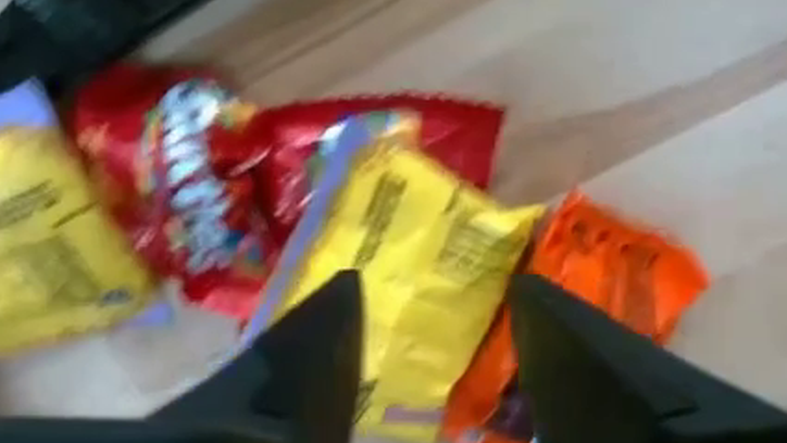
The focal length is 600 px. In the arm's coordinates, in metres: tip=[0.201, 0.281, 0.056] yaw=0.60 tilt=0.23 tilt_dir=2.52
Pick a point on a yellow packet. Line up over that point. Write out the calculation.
Yellow packet: at (423, 260)
Where the gripper would land: (443, 260)
Offset right in the picture: about -0.005 m
Offset up in the picture: about 0.000 m
Picture right, in the arm's axes = (cos(yaw), sin(yaw)) = (cos(0.60), sin(0.60)) = (0.825, 0.565)
Picture up, in the arm's axes = (-sin(yaw), cos(yaw)) = (-0.565, 0.825)
Move = offset right * picture right + offset up * picture up = -0.005 * (0.825, 0.565) + 0.000 * (-0.565, 0.825) = (-0.004, -0.003) m
Goal = tip + move = (0.201, 0.281) + (-0.004, -0.003) = (0.197, 0.278) m
Distance to move = sqrt((-0.004)^2 + (-0.003)^2) = 0.005 m
Lined up before the move (within 0.02 m)? 0.005 < 0.02, so yes
